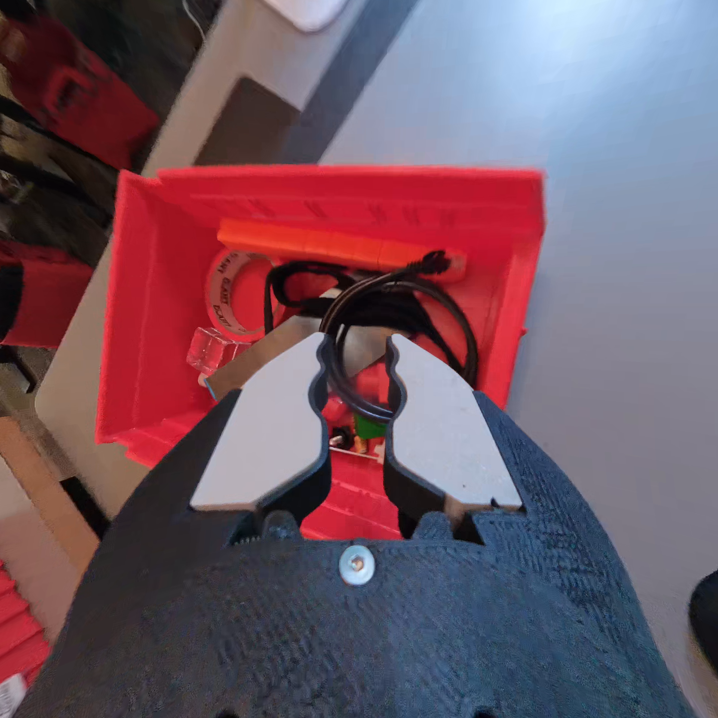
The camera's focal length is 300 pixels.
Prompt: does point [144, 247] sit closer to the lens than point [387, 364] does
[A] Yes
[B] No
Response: B

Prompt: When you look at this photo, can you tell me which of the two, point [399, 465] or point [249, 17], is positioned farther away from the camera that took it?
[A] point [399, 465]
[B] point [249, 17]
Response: B

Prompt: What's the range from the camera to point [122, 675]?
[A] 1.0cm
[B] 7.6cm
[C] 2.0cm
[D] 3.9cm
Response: D

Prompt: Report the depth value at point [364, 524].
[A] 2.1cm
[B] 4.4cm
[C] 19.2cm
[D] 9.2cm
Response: C

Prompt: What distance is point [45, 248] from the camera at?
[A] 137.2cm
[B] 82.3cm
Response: A

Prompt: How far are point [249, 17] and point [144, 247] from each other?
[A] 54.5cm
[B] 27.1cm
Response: B

